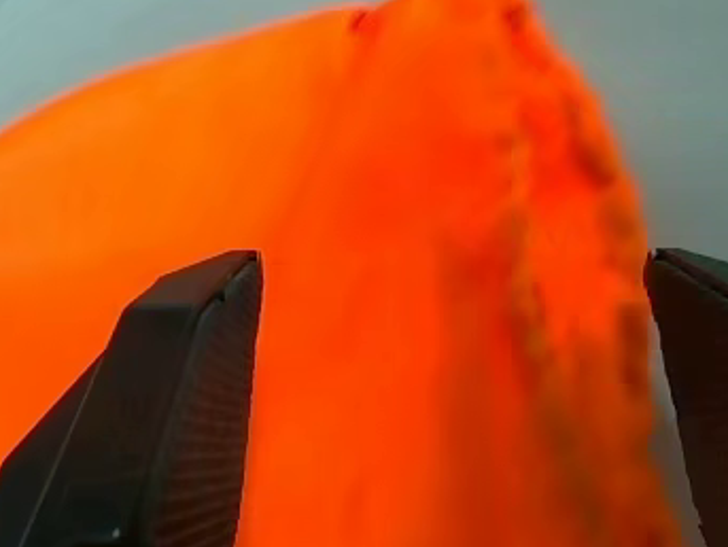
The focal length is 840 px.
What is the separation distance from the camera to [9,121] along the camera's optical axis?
195mm

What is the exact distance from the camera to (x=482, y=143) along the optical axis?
123mm

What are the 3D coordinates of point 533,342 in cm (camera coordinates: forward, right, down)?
(10.1, 2.0, 0.8)

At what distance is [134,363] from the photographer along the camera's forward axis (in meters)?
0.073

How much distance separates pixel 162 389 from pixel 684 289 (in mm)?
57

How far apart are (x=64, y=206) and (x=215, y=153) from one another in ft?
0.110

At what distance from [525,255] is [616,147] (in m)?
0.021

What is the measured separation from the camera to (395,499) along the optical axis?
98 mm

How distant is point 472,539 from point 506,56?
0.074m

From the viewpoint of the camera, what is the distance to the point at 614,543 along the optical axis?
0.287ft

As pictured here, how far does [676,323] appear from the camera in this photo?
9.4cm

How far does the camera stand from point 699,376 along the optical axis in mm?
88

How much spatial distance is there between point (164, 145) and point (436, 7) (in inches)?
2.29

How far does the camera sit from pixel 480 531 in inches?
3.63

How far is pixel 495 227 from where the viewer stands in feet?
0.372

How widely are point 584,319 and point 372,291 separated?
3.1 centimetres

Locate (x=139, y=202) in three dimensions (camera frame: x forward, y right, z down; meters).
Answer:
(0.158, -0.042, -0.014)

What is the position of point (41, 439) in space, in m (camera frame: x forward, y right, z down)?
(0.068, -0.026, 0.013)
